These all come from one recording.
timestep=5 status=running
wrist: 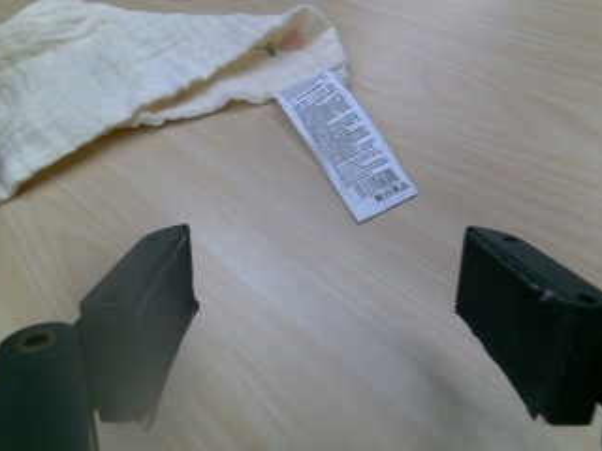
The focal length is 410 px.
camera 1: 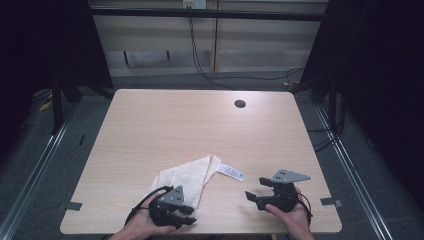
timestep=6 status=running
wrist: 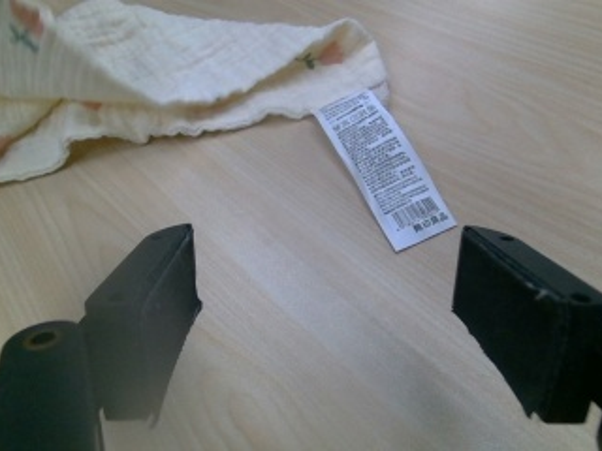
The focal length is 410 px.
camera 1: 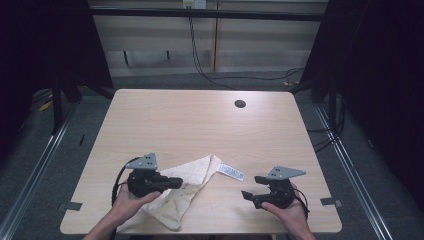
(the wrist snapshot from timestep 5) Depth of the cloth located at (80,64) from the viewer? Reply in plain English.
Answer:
About 26.2 centimeters from the camera.
